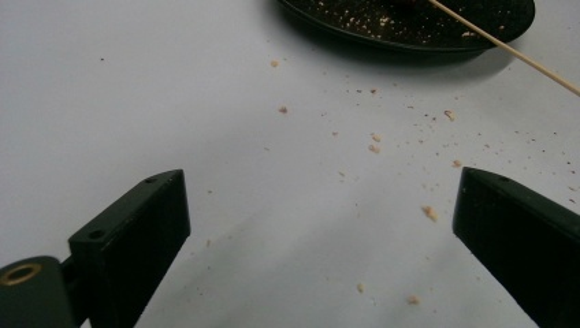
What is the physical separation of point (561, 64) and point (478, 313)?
0.205m

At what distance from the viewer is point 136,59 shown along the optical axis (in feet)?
0.613

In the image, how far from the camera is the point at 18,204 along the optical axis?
0.412 feet

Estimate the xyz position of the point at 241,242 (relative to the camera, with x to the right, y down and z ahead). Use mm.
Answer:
(-20, 32, 122)

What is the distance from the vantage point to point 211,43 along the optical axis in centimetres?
20.2

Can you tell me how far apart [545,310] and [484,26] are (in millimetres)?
205

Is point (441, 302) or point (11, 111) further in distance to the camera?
point (11, 111)

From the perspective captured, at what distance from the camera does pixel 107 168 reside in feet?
0.454

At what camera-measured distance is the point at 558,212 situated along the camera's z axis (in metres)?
0.066

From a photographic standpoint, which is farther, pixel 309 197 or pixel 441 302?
pixel 309 197

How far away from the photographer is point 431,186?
5.64 inches

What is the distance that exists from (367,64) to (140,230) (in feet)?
0.579

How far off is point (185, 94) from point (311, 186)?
3.61 inches

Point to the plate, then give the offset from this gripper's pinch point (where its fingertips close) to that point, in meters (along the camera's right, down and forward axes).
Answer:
(382,32), offset (0.051, -0.095, 0.081)

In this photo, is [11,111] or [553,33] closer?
[11,111]

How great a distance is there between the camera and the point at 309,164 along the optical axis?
14.7cm

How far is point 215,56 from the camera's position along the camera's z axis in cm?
19.3

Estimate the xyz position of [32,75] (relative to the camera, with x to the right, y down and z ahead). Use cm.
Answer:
(-15.1, -5.2, 17.2)
